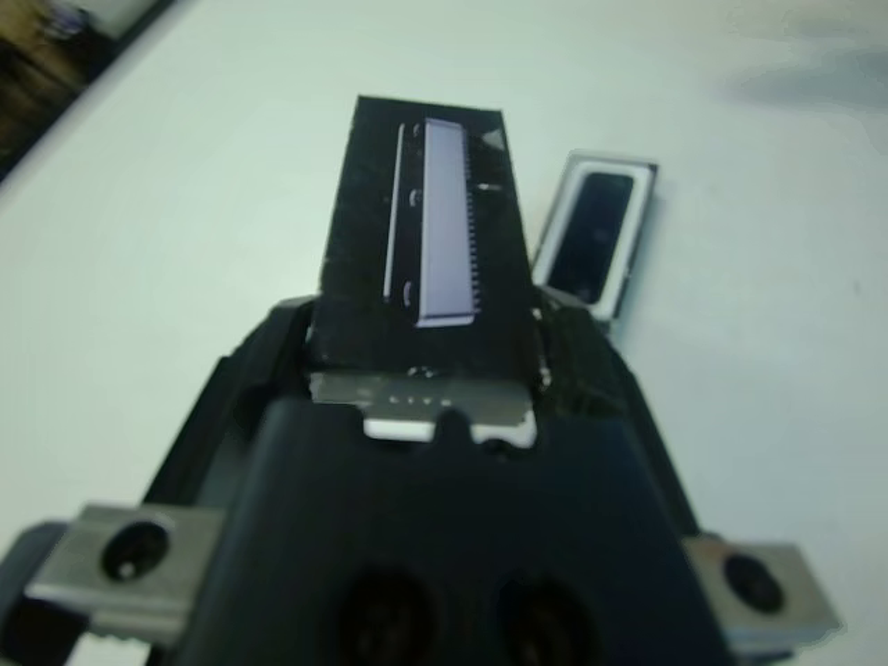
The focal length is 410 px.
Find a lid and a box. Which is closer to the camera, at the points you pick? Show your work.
Lid: pixel (423, 236), depth: about 11.2 cm
Box: pixel (554, 231), depth: about 24.2 cm
Compare the depths: 11.2 < 24.2
Closer: lid
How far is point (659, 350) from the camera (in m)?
0.22
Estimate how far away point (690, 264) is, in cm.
23.4
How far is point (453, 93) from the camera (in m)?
0.35
